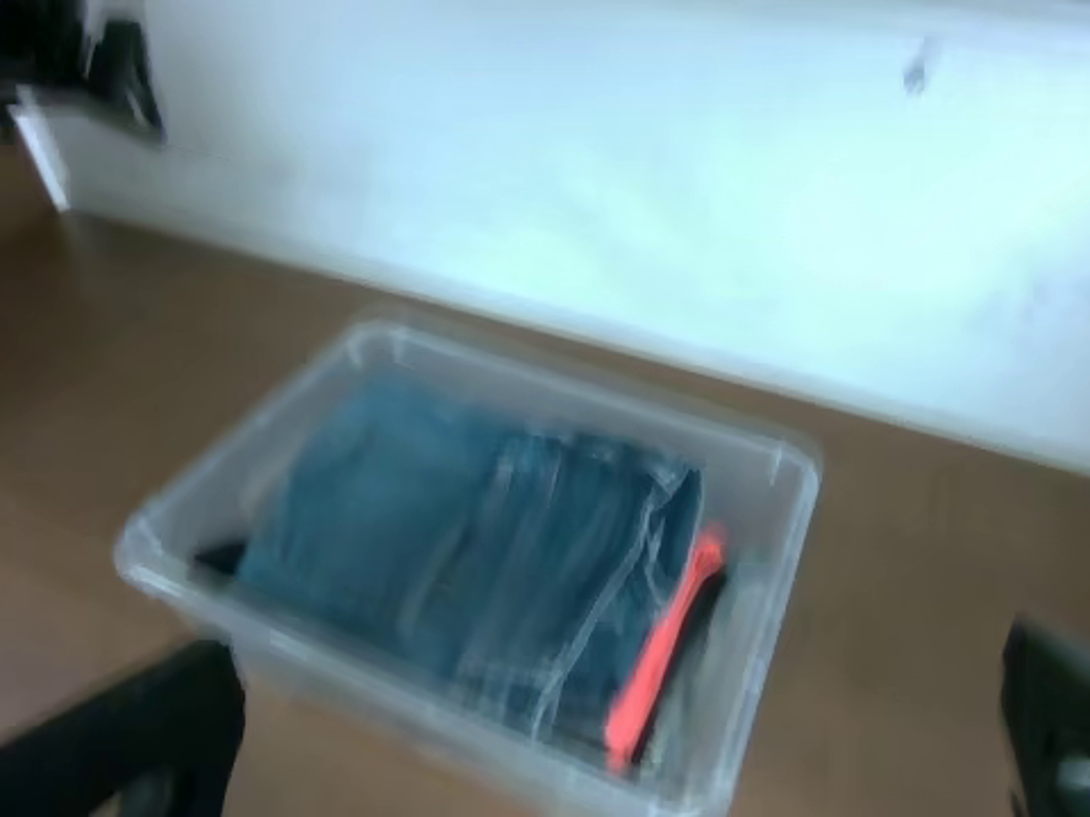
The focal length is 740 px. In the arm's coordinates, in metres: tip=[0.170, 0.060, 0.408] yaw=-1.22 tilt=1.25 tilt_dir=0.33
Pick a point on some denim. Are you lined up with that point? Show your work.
Denim: at (473, 534)
Spot straight below the gripper: below the picture
Gap right in the picture ~ -0.066 m
Gap up in the picture ~ 0.263 m
Picture right, in the arm's axes = (cos(yaw), sin(yaw)) = (cos(-1.22), sin(-1.22)) = (0.344, -0.939)
Picture up, in the arm's axes = (-sin(yaw), cos(yaw)) = (0.939, 0.344)
Move = gap right * picture right + gap up * picture up = -0.066 * (0.344, -0.939) + 0.263 * (0.939, 0.344) = (0.224, 0.152) m
New position = tip + move = (0.170, 0.060) + (0.224, 0.152) = (0.394, 0.212) m
Distance to move = sqrt(0.224**2 + 0.152**2) = 0.271 m
Lined up (within 0.02 m)? 0.271 >= 0.02, so no
